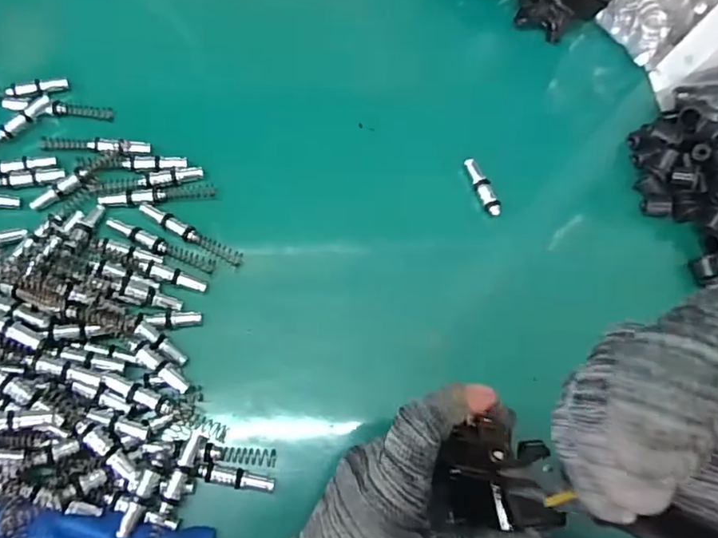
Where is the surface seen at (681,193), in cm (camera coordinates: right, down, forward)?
(24.8, -6.0, 45.2)

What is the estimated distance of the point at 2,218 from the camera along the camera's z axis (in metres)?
0.370

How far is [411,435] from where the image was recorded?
261mm

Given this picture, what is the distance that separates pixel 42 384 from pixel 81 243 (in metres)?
0.105

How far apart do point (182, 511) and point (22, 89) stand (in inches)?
13.90

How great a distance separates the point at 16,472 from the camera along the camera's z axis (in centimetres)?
29.9

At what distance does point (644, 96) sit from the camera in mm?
514

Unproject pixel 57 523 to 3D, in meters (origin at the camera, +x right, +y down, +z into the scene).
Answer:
(-0.182, 0.153, 0.301)

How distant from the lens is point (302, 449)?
1.172 ft

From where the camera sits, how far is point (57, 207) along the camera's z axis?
0.380 m

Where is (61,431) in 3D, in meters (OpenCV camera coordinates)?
(-0.188, 0.102, 0.314)

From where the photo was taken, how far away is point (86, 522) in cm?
30.8

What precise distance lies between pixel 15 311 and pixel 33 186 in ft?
0.377

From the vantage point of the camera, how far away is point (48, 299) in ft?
1.082

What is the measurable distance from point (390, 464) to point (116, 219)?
0.267 meters

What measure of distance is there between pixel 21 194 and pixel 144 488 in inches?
9.43

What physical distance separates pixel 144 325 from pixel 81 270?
0.058 metres

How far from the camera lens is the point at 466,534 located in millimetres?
272
